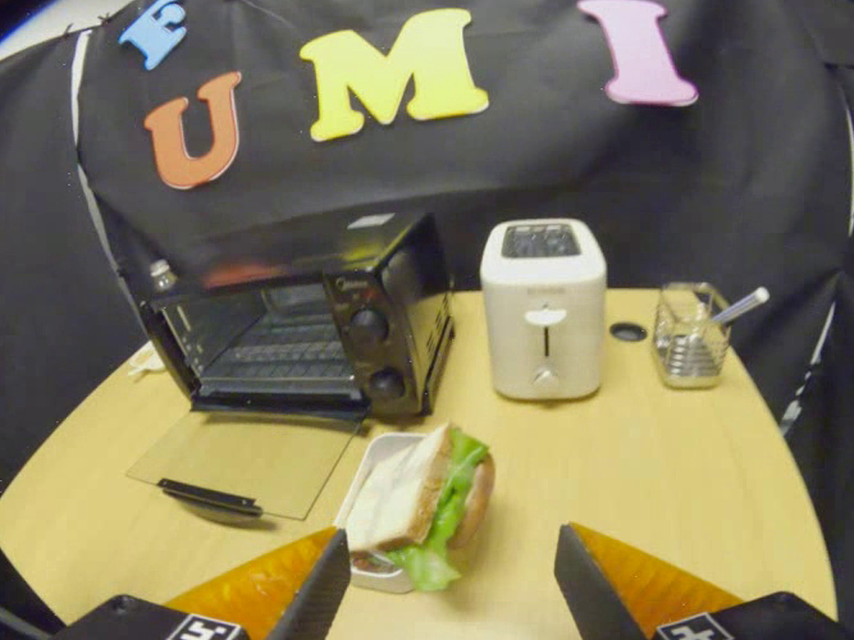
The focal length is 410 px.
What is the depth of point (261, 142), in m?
0.667
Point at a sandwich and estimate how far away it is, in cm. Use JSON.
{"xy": [450, 479], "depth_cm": 23.5}
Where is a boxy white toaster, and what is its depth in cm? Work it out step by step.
Location: (552, 336)
Opposite edges: (485, 309), (603, 309)
Size in pixels = 603 - 485 = 118 px
Real size: about 11.4 cm
Distance from the camera = focal length * real size / size in pixels = 410 * 11.4 / 118 = 39.6 cm
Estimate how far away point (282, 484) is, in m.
0.375
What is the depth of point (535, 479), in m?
0.348
